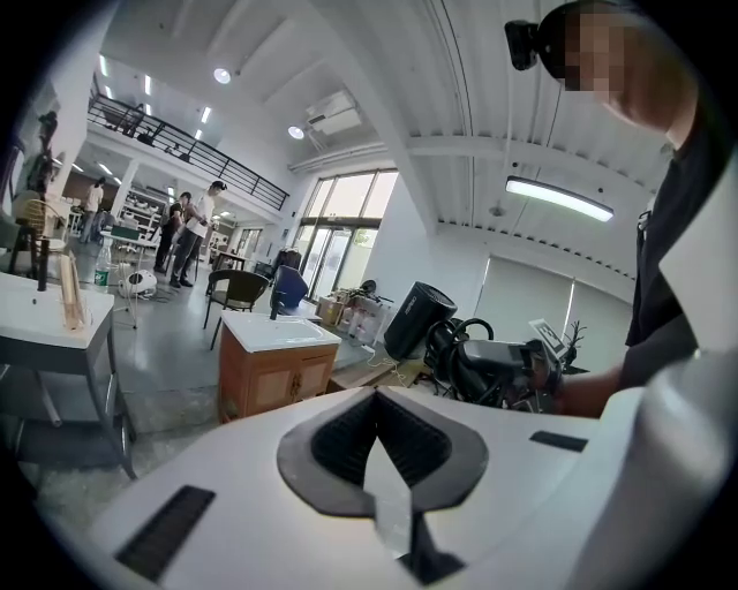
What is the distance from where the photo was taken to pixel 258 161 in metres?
4.41

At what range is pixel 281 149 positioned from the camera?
466.3cm

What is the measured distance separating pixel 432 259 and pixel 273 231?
580.8 centimetres

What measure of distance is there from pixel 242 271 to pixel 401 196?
12.076 ft

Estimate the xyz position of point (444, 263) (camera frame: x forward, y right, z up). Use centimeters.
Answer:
(307.9, 135.9, 63.8)

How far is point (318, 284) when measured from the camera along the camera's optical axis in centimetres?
479.0

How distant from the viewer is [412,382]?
233.3cm

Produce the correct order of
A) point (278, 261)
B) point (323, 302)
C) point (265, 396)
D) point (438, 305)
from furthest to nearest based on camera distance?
point (278, 261) > point (323, 302) > point (265, 396) > point (438, 305)

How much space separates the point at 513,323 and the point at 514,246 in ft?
4.46

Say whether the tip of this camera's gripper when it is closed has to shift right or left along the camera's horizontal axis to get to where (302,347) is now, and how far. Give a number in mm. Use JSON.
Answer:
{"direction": "left", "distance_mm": 353}

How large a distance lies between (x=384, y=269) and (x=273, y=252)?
14.077 feet

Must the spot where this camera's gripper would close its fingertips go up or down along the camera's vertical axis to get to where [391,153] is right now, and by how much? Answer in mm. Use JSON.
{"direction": "up", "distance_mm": 1608}

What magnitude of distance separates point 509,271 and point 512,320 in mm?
880

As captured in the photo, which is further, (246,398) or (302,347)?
(302,347)

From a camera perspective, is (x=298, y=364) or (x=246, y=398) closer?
(x=246, y=398)

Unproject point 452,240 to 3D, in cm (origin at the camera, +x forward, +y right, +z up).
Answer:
(304.1, 153.3, 108.5)

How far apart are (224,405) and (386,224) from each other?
156.04 inches

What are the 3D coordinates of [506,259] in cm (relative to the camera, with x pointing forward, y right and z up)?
(261.9, 240.9, 67.2)

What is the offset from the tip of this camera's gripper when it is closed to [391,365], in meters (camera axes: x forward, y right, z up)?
(2.317, 0.281, -0.945)

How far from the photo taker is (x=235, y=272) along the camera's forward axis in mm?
1130

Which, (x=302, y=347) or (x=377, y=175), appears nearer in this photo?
(x=302, y=347)

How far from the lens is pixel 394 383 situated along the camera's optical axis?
214.0 cm

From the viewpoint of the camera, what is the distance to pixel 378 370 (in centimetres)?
214.5

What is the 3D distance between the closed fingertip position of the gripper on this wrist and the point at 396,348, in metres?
0.14

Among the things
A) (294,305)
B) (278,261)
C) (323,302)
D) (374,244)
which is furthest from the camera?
(278,261)

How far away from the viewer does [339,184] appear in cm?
509.1

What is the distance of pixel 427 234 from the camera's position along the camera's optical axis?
10.773ft
